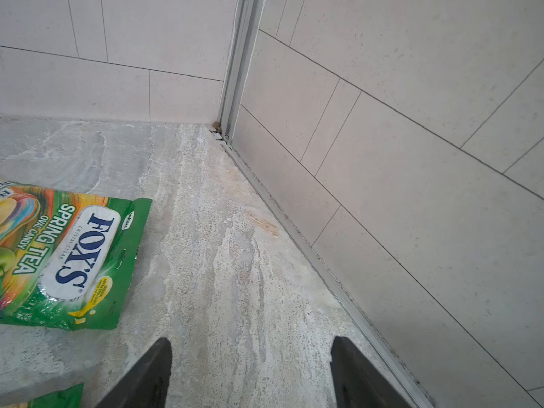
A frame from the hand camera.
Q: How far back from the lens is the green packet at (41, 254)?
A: 0.164 m.
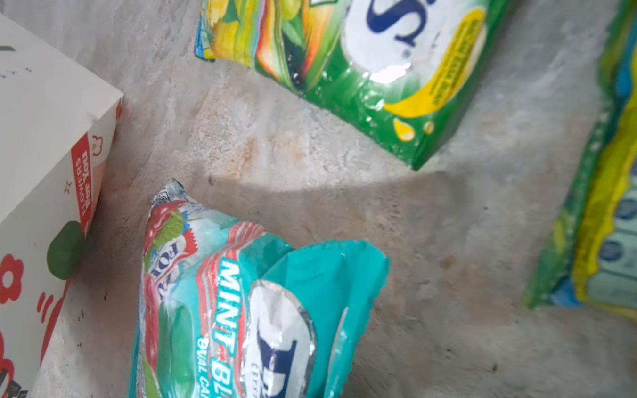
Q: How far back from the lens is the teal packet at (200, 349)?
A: 0.113 m.
